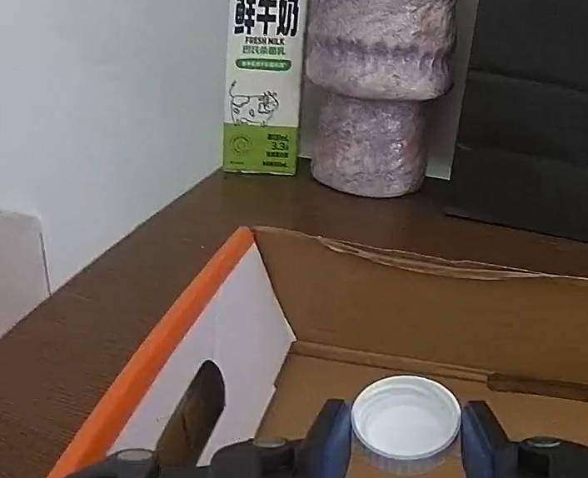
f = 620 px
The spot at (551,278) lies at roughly 29.3 cm from the camera.
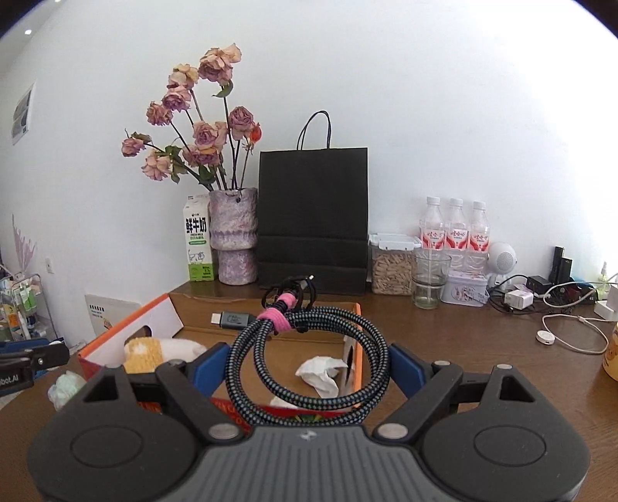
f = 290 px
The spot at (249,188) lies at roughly 68.2 cm from the camera.
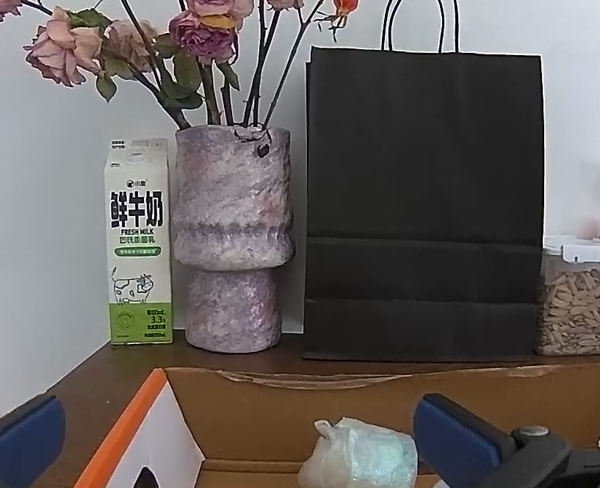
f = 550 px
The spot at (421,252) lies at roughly 57.4 cm from the camera.
